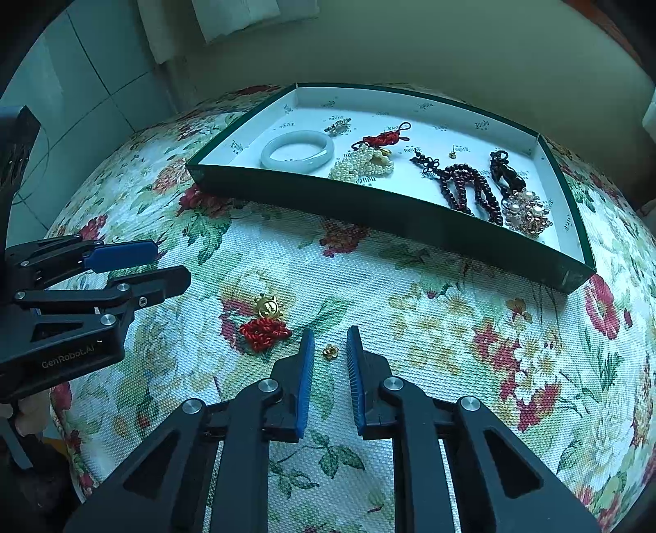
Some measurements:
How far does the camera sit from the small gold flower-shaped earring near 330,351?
roughly 126 mm
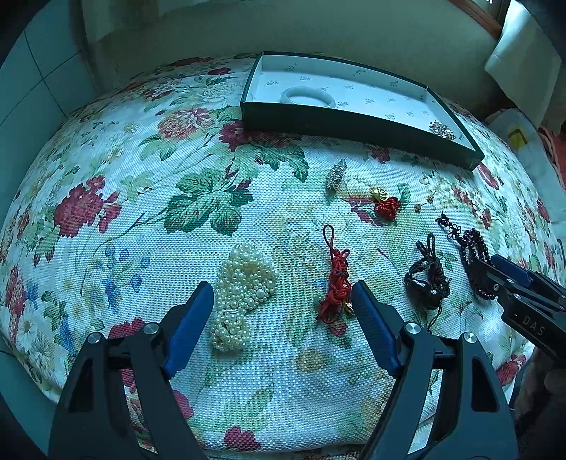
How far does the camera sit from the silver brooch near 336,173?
roughly 175 mm
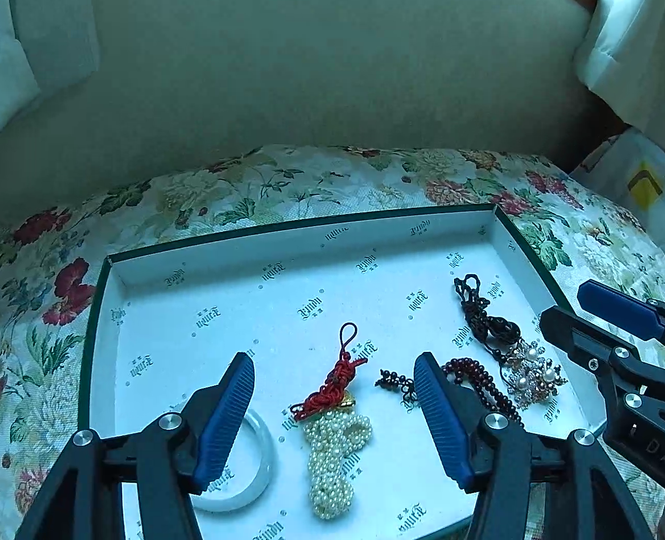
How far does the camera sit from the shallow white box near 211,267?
roughly 226 mm
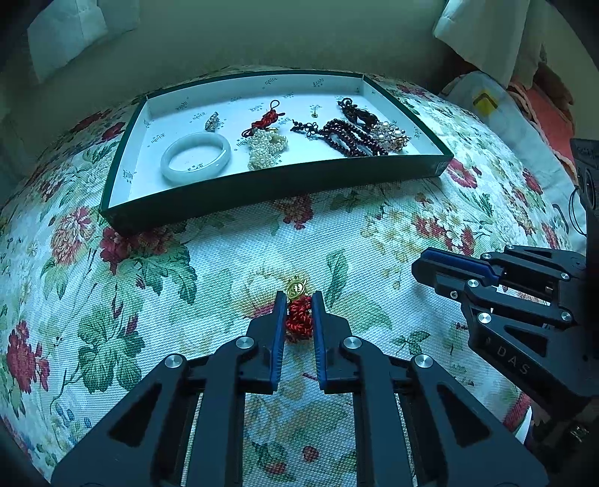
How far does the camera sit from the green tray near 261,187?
roughly 160 mm
